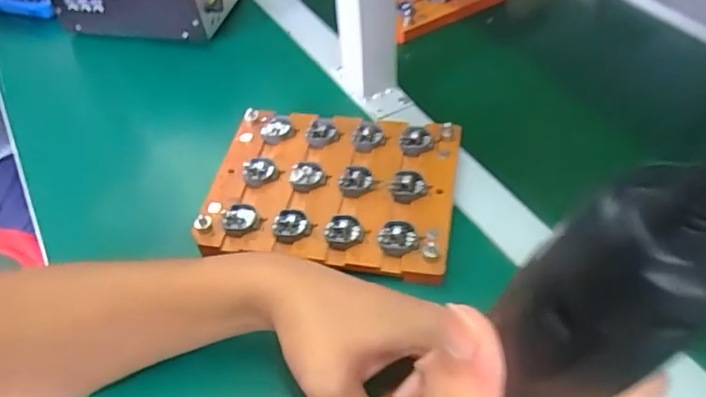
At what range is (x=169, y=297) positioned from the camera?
0.334 metres

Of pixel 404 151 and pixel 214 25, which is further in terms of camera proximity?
pixel 214 25

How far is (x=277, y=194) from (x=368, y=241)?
9.1 cm

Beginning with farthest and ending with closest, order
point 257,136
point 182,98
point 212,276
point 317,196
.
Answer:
point 182,98 > point 257,136 > point 317,196 > point 212,276

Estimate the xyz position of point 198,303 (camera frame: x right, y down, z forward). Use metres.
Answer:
(-0.089, 0.060, 0.330)

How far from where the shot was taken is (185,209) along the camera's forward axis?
23.78 inches

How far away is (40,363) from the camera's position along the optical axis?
1.105ft

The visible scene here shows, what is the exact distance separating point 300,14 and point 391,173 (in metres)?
0.294

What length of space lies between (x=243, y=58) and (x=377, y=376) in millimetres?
414

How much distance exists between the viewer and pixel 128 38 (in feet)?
2.112

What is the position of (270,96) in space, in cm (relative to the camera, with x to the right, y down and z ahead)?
(-8.6, -10.6, 59.6)

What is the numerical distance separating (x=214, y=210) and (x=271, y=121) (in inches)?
4.01

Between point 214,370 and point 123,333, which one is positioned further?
point 214,370

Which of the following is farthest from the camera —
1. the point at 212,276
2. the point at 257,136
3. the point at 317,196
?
the point at 257,136

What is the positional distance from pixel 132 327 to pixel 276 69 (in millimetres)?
342

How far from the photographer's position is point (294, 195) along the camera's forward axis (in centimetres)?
45.5

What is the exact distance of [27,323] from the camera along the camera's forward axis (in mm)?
336

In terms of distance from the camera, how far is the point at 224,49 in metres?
0.619

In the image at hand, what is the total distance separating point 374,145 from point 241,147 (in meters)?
0.115

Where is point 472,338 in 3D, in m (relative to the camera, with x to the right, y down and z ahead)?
(0.033, 0.039, 0.163)

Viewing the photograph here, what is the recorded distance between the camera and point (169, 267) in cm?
34.3

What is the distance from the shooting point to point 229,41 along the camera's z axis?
0.622 m

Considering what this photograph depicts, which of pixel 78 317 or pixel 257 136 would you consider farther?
pixel 257 136
